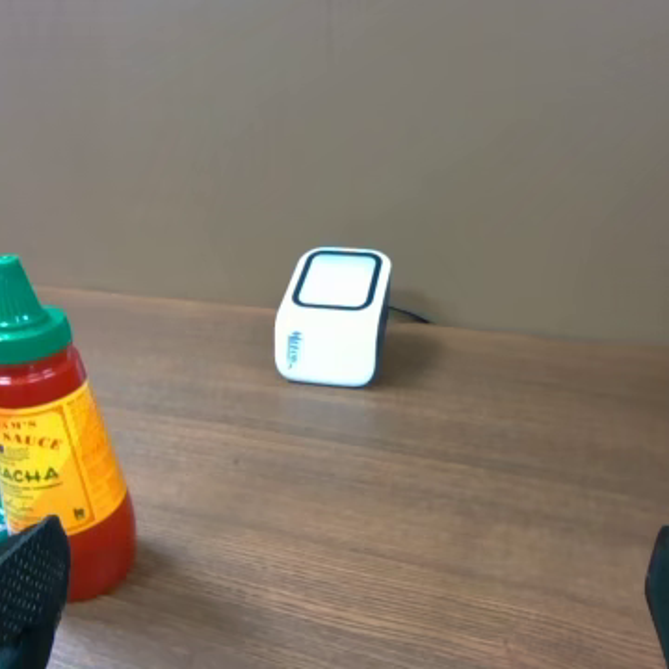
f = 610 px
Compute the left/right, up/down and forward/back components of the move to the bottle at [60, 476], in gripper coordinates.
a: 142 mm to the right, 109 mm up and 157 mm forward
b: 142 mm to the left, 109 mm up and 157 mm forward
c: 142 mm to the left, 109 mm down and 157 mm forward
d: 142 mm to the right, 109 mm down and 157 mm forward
c
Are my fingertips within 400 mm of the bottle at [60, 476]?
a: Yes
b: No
a
